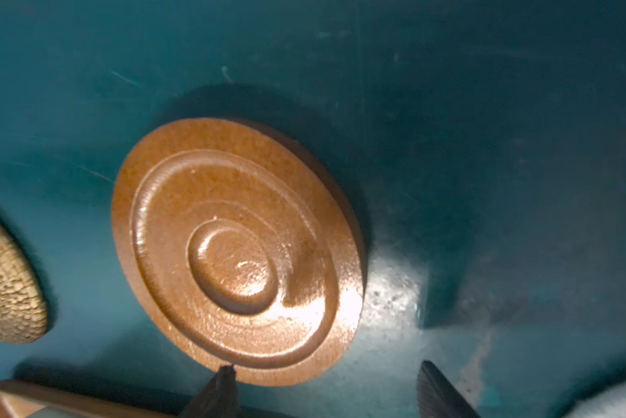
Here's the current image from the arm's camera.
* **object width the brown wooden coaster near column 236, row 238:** 109 mm
